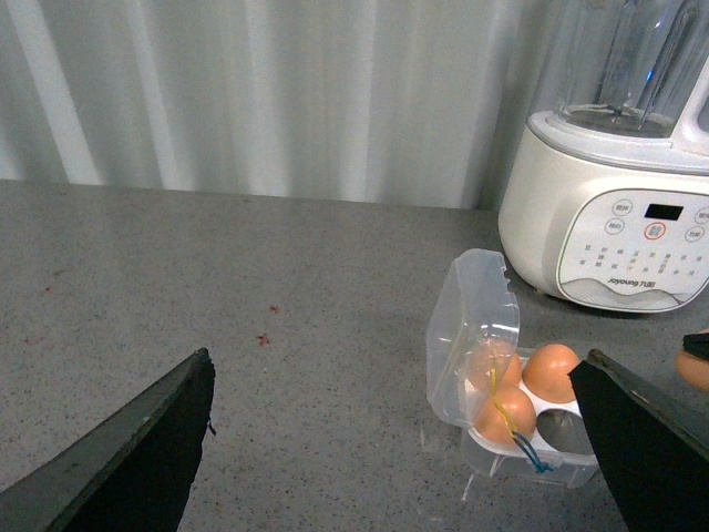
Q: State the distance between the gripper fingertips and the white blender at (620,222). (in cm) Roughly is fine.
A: 39 centimeters.
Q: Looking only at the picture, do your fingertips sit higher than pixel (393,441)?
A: Yes.
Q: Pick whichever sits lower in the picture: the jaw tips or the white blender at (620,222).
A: The jaw tips.
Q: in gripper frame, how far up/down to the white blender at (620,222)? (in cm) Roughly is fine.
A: Down by 9 centimeters.
